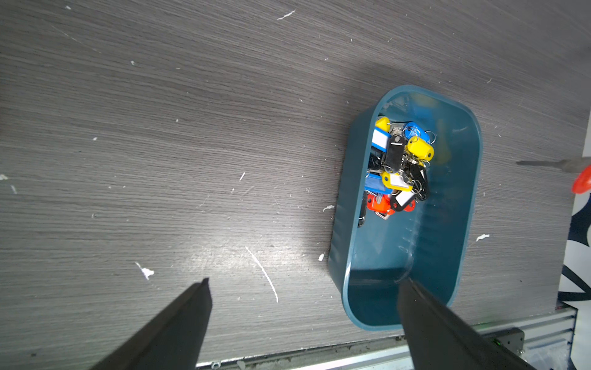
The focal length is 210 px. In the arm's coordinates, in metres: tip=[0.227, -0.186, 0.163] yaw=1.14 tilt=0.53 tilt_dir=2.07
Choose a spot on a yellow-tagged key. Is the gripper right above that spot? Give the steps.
Yellow-tagged key: pixel (417, 147)
Going straight down, the gripper lands at: (255, 219)
Gap right in the picture ≈ 0.219 m
Gap up in the picture ≈ 0.082 m
Picture right, in the arm's axes = (cos(yaw), sin(yaw)) = (cos(1.14), sin(1.14)) = (0.418, 0.909)
Picture up, in the arm's axes = (-sin(yaw), cos(yaw)) = (-0.909, 0.418)
Move = gap right * picture right + gap up * picture up = 0.219 * (0.418, 0.909) + 0.082 * (-0.909, 0.418) = (0.017, 0.233) m
Target = tip + move = (0.227, -0.186) + (0.017, 0.233) = (0.244, 0.047) m
Distance to move = sqrt(0.017^2 + 0.233^2) = 0.234 m
Lined up (within 0.02 m)? 0.234 >= 0.02, so no
